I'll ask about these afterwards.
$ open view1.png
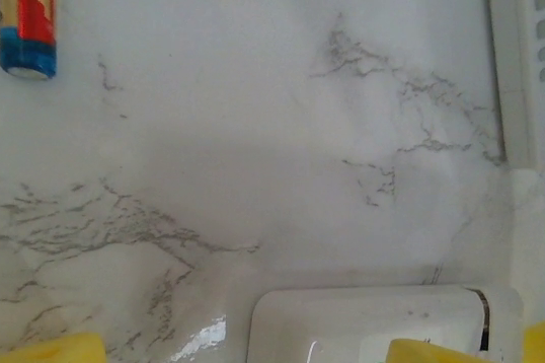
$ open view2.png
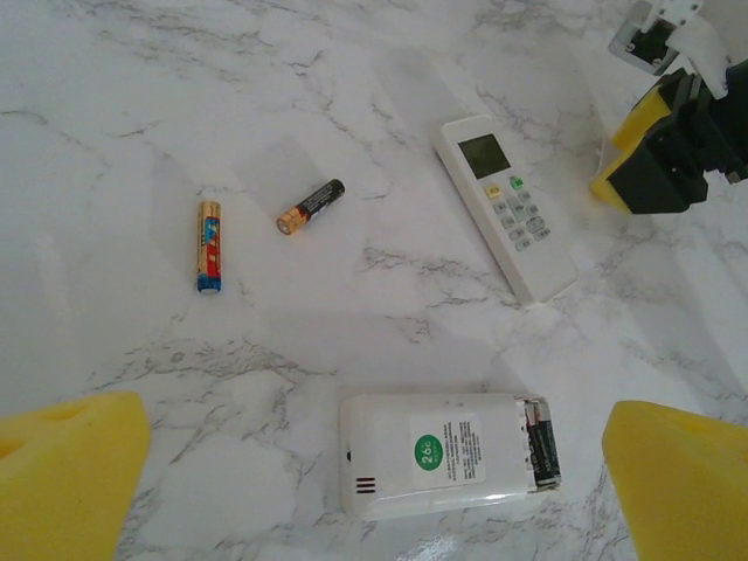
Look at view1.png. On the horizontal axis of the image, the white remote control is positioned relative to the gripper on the right.
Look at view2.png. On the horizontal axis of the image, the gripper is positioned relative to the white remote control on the left.
